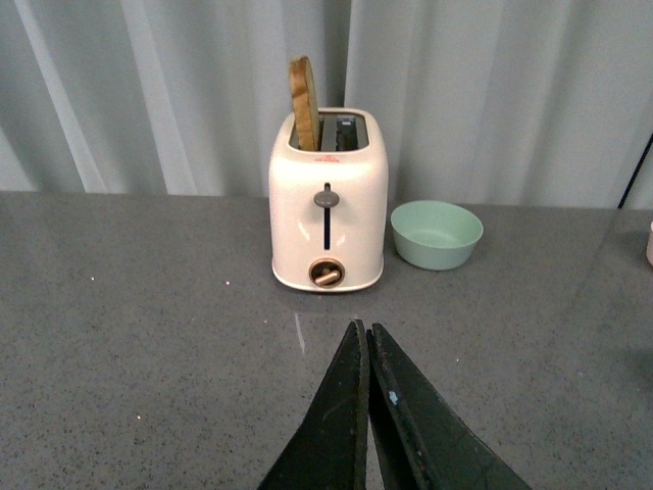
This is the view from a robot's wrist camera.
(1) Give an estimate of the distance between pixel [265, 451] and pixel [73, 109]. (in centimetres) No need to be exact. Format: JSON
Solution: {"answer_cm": 57}
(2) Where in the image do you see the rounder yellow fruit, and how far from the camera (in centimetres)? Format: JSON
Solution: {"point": null, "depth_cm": null}
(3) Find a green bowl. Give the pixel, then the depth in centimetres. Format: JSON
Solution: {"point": [436, 236], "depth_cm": 60}
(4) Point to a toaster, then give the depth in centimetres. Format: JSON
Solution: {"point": [328, 214], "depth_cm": 41}
